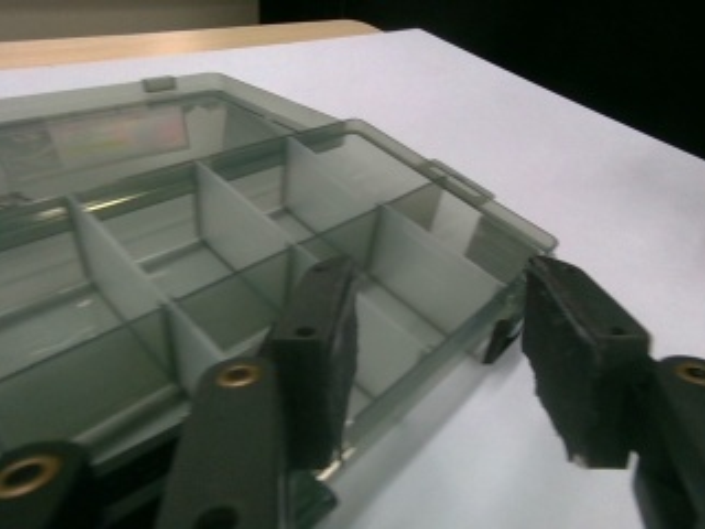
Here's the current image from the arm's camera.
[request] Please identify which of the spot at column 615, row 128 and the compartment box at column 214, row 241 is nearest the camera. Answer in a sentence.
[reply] That would be the compartment box at column 214, row 241.
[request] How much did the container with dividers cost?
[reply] Can't tell from the photo.
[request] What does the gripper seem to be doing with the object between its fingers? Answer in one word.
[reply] Grasping
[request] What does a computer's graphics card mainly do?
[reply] It processes and renders images for display on a screen.
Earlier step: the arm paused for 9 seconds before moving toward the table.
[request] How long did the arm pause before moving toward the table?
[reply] The arm paused for 9 seconds.
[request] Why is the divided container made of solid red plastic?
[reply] It isn't solid red; its plastic is see-through with a grey-green tint.
